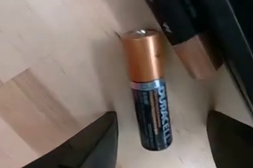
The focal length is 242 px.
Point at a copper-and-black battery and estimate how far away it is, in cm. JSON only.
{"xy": [148, 86], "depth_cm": 8.8}
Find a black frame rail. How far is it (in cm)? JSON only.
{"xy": [251, 43], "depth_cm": 7.8}
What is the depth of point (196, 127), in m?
0.108
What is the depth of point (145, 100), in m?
0.090
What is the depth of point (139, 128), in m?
0.099
